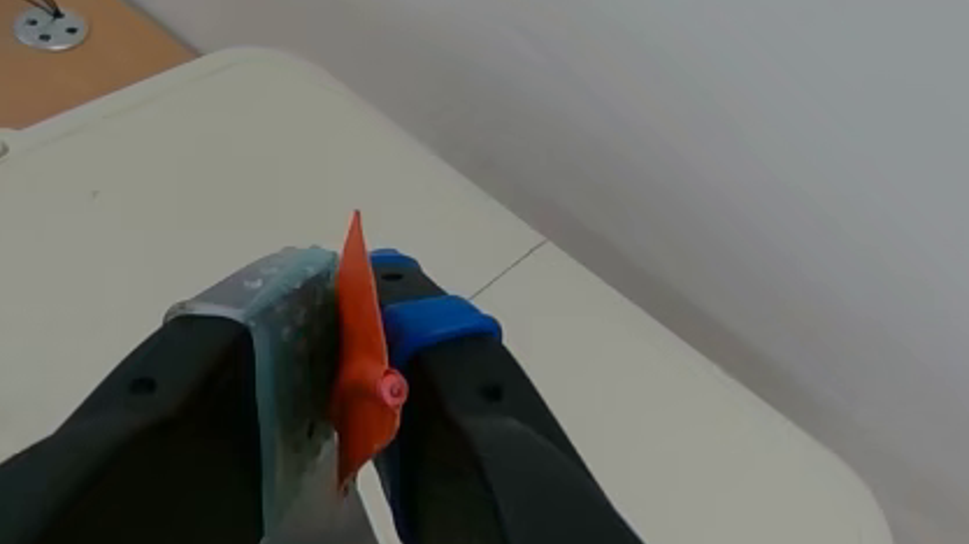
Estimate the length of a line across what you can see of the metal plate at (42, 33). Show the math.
True size ≈ 7.4 cm
Edge pixels: (14, 26), (86, 33)
Size in pixels = √((86 − 14)² + (33 − 26)²) = 72 px
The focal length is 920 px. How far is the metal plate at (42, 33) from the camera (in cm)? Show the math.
Depth = focal length × true size ÷ size in pixels = 920 × 7.4 ÷ 72 = 94.6 cm
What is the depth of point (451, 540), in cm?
9.1
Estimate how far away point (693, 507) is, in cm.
48.3
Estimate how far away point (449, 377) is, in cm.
9.6
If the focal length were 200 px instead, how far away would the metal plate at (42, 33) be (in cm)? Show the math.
Depth = focal length × true size ÷ size in pixels = 200 × 7.4 ÷ 72 = 20.6 cm
